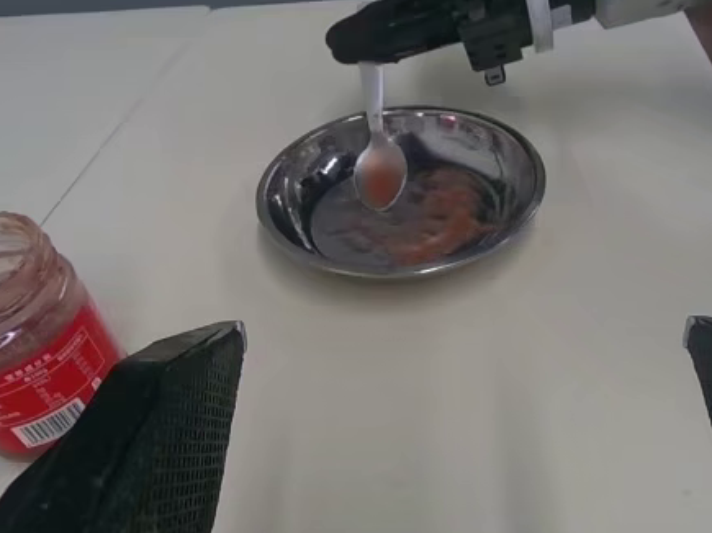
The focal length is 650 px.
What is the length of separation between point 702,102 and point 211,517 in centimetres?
38.3

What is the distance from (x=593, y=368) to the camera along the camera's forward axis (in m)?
0.243

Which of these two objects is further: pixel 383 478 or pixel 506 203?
pixel 506 203

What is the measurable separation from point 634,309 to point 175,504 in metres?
0.234

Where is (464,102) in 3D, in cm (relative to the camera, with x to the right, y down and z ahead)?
(6.9, -10.5, 40.9)

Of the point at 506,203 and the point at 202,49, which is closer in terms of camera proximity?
the point at 506,203

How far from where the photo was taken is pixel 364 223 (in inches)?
12.77

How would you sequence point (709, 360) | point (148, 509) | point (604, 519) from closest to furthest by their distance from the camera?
point (148, 509), point (709, 360), point (604, 519)

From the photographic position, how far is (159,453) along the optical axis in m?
0.070

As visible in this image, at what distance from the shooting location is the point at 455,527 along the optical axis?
206 mm

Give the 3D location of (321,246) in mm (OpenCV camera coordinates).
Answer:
(-16, -9, 313)

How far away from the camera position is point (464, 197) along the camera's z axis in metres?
0.326

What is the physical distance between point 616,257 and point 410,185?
0.112 m

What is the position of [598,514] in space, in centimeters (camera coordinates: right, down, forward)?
(7.9, 8.1, 20.1)

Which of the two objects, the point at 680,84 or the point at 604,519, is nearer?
the point at 604,519

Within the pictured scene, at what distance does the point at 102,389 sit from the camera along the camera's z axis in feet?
0.240

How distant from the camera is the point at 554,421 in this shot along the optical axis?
0.230 m

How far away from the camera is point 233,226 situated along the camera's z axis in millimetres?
348

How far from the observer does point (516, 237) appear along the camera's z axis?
1.005 ft

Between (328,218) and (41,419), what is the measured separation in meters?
0.156

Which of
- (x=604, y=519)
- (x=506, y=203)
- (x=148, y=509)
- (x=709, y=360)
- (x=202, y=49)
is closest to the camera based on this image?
(x=148, y=509)

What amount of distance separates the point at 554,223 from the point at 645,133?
0.096 m

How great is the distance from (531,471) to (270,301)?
0.141 metres
